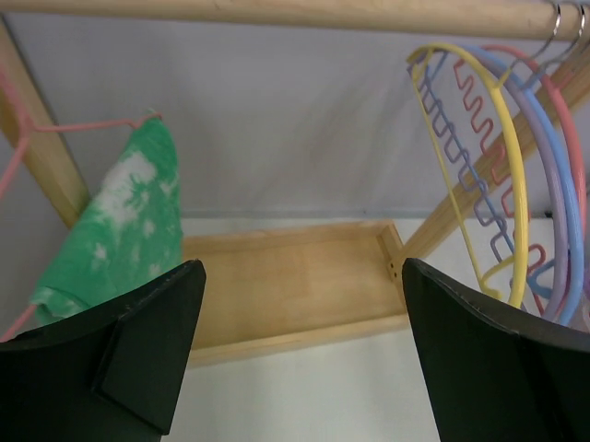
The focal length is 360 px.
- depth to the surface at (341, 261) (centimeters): 78.2
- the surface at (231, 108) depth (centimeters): 61.2
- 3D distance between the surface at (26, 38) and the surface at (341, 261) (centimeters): 64.3
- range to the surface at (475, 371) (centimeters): 8.6
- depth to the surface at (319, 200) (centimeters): 85.2
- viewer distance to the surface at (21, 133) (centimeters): 25.2
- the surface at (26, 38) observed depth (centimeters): 47.9
